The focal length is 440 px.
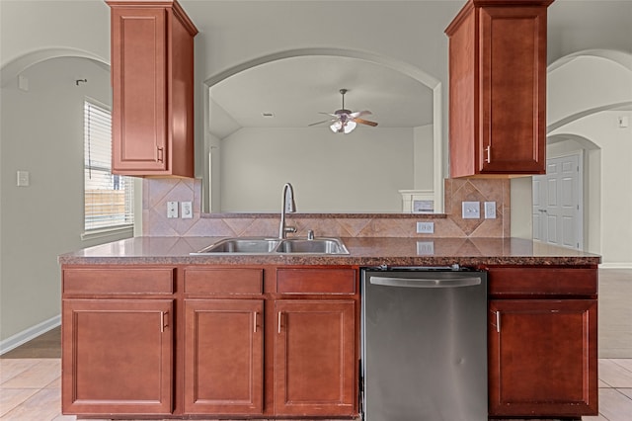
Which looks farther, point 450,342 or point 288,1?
point 288,1

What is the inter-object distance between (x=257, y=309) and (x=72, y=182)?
9.92 feet

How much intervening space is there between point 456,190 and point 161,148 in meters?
1.90

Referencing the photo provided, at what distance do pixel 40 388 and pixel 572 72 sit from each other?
221 inches

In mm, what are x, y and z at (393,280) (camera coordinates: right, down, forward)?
(359, 322, 2020)

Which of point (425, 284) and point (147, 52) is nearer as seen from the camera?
point (425, 284)

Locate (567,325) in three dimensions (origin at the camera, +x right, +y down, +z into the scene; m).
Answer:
(1.21, 0.55, 2.10)

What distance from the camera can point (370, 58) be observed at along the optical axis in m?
3.03

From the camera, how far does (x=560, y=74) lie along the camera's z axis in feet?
15.7

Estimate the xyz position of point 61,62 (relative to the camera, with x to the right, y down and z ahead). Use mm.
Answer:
(-2271, -1318, 3895)

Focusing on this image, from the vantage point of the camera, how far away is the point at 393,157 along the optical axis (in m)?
9.07

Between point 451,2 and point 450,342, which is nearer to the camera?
point 450,342

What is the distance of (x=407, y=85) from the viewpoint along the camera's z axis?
5863 millimetres

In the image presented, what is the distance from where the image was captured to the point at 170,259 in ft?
6.89

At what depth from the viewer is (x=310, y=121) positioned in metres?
8.45

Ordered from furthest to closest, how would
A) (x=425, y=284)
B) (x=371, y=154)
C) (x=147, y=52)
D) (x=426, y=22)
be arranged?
(x=371, y=154), (x=426, y=22), (x=147, y=52), (x=425, y=284)

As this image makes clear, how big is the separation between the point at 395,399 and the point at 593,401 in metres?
0.97

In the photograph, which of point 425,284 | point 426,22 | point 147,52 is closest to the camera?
point 425,284

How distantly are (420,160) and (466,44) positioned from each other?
663 centimetres

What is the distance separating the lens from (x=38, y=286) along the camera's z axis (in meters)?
3.73

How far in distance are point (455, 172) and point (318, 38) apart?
1274 millimetres

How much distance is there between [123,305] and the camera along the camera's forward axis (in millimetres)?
2105

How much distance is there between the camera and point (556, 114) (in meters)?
4.74
